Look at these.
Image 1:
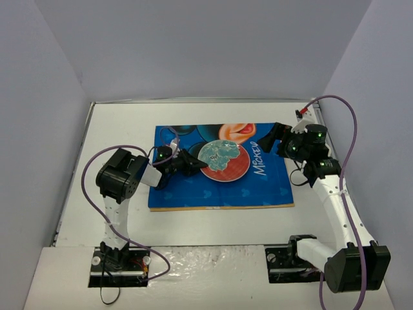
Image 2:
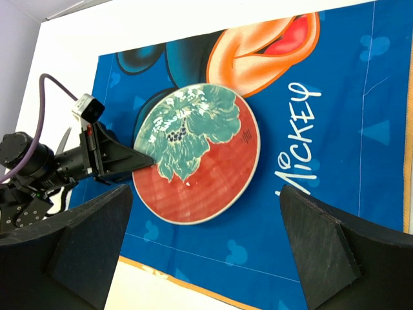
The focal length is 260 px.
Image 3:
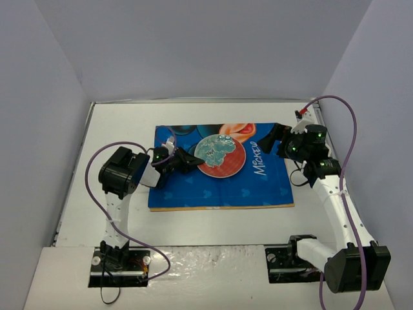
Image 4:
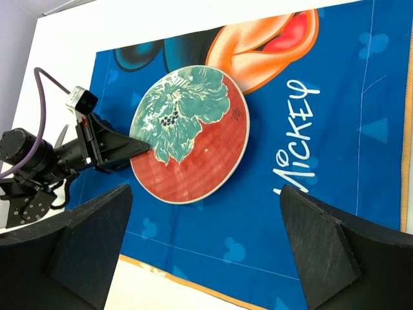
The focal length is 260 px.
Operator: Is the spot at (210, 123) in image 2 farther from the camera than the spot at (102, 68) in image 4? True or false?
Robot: False.
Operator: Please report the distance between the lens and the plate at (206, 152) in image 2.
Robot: 0.390 m.
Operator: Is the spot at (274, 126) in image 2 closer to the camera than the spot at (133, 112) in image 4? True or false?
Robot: True.
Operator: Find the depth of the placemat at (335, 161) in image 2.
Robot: 0.313 m.
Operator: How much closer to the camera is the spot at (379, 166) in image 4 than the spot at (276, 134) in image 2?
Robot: 0.069 m.
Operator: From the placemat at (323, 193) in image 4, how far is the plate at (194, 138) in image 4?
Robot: 0.199 m.
